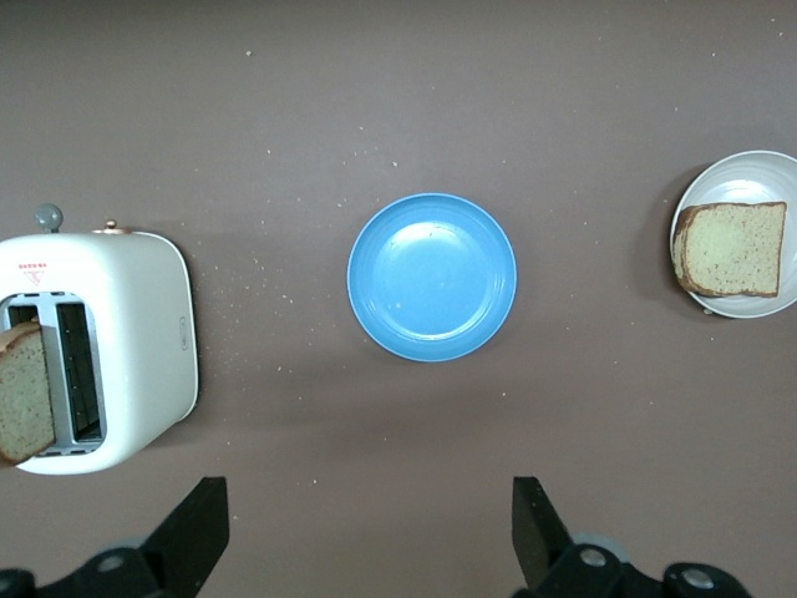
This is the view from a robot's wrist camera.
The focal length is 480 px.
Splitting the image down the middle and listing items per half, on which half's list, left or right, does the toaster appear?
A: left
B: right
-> A: left
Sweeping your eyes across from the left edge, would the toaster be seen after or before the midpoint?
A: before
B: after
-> A: before
